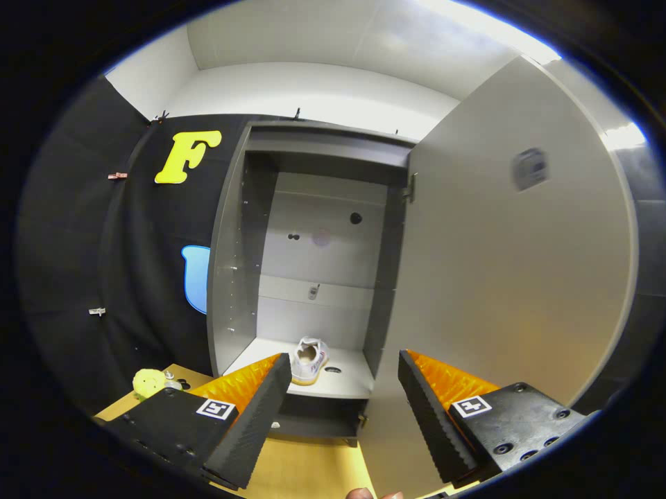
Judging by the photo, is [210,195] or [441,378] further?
[210,195]

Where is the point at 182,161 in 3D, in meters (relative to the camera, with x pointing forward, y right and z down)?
(0.742, -0.646, -0.432)

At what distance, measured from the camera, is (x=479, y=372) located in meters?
0.15

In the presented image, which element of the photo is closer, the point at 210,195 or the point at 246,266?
the point at 246,266

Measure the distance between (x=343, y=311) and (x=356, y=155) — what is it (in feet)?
1.63

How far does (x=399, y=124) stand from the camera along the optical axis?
935 millimetres

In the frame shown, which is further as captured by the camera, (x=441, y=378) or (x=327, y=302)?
(x=327, y=302)

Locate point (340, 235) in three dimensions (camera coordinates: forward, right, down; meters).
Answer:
(0.666, 0.021, -0.048)

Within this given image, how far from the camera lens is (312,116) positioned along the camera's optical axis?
0.88 metres

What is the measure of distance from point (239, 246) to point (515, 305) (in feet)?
1.59

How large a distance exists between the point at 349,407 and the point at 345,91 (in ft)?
5.03

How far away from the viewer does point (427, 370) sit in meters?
0.10

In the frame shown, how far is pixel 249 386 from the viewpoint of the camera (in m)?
0.09

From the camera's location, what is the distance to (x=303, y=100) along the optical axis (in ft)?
2.90

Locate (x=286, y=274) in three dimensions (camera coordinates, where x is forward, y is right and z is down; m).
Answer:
(0.657, -0.139, 0.082)

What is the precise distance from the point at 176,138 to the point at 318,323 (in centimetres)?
109.5

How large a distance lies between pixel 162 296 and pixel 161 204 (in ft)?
1.36

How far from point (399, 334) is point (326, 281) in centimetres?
34.2

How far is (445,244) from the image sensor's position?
0.27 meters

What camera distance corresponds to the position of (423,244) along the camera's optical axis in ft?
1.09

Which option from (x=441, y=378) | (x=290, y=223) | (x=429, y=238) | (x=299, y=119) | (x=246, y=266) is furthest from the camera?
(x=299, y=119)

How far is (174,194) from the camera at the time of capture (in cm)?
73.1

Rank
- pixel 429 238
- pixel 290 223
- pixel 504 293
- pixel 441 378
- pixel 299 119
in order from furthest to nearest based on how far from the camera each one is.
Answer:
1. pixel 299 119
2. pixel 290 223
3. pixel 429 238
4. pixel 504 293
5. pixel 441 378
